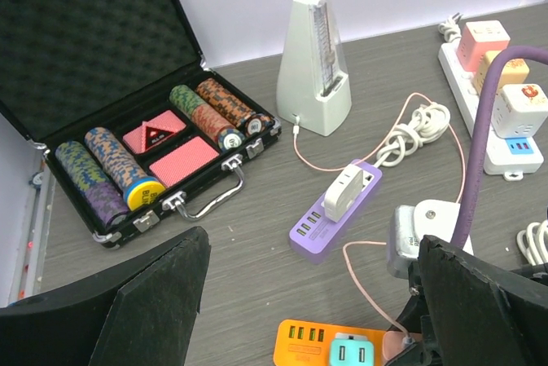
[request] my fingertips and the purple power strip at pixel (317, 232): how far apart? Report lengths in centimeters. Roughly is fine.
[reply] 29
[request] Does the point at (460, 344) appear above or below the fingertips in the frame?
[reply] below
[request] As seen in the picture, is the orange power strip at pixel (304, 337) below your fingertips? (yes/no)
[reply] yes
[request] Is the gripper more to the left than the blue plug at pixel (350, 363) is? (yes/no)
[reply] yes
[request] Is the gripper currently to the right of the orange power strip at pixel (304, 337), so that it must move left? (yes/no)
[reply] yes
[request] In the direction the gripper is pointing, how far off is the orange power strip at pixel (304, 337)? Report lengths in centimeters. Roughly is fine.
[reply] 4
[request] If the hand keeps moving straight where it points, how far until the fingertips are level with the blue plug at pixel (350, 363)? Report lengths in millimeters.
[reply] 6
